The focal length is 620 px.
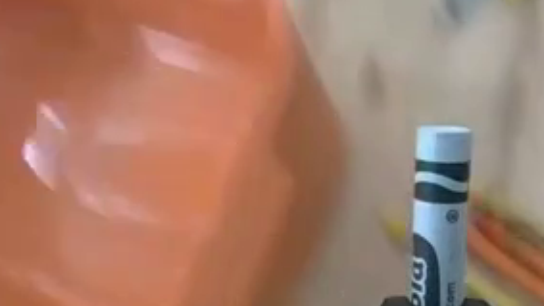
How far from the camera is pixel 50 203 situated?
0.35 meters

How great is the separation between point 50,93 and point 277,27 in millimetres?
216

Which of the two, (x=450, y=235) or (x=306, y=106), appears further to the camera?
(x=306, y=106)

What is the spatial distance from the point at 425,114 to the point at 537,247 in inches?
3.16

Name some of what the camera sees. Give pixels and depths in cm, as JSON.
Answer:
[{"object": "grey crayon", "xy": [433, 280], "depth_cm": 9.5}]

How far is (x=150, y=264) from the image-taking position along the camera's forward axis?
32.1cm

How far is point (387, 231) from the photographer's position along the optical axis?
0.28 meters

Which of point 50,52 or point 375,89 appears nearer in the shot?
point 375,89

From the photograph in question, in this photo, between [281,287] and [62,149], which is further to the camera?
[62,149]

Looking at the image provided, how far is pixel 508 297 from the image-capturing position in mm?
248

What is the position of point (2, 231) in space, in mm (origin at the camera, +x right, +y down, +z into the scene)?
(-143, 44, 362)

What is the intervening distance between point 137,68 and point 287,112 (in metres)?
0.17

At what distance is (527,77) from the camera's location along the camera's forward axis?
0.27 meters

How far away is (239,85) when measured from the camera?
12.80 inches

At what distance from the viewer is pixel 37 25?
385 mm

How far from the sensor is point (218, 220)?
18.4 cm

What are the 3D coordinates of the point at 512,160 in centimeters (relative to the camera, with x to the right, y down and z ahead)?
(10.7, 0.3, 26.5)

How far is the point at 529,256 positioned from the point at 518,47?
9.7cm
